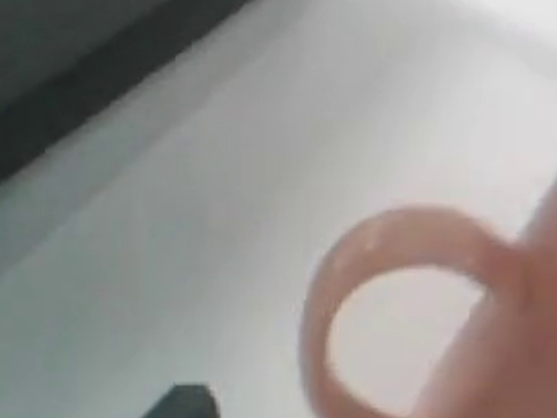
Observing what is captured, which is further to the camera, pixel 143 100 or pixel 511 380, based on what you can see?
pixel 143 100

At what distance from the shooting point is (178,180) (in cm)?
26.1

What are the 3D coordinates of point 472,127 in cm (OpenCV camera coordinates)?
(5.8, -2.5, 30.0)

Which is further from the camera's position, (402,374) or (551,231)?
(402,374)

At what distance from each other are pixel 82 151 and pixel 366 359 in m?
0.090

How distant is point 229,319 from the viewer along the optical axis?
0.767 ft

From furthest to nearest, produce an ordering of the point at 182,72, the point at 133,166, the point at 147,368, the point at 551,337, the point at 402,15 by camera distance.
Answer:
the point at 402,15
the point at 182,72
the point at 133,166
the point at 147,368
the point at 551,337

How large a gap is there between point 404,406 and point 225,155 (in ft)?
0.281

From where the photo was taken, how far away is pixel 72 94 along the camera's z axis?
0.245 metres

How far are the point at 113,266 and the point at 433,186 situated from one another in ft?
0.302

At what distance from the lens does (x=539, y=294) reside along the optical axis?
0.497 feet

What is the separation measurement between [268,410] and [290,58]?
0.124m

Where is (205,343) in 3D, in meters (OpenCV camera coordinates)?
(-0.016, 0.030, 0.228)

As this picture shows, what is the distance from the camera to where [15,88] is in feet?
0.768

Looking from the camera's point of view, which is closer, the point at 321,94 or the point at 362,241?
the point at 362,241

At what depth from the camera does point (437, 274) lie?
25.5 centimetres

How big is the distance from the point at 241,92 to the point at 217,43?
22 mm

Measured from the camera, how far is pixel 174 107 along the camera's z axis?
0.280 meters

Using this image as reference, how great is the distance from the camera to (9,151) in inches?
9.17

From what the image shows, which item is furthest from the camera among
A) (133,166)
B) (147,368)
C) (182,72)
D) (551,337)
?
(182,72)

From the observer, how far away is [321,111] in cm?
29.1

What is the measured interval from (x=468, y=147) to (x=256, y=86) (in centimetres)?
6.4

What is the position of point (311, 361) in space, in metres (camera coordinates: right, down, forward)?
(0.006, 0.026, 0.172)
